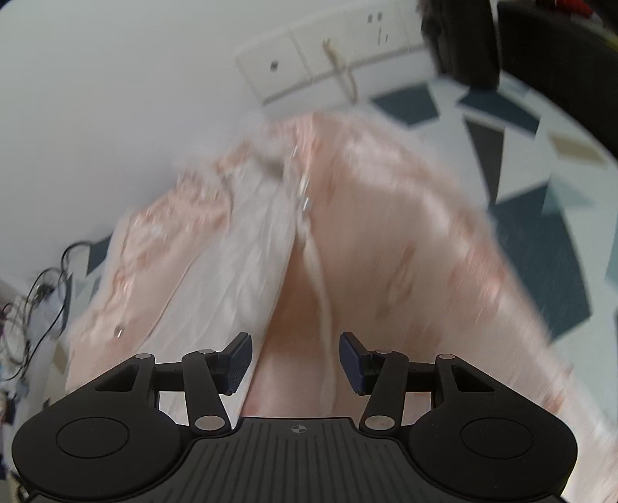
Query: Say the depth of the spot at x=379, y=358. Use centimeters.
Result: Approximately 9.4 cm.
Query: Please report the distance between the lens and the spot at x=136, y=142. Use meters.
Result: Approximately 0.413 m.
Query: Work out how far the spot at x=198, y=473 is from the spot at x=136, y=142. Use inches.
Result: Approximately 20.2 in.
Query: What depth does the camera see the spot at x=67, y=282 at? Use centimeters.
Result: Approximately 55.1 cm.
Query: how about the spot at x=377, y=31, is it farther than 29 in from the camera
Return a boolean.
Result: False
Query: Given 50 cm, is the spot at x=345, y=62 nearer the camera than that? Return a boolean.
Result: True
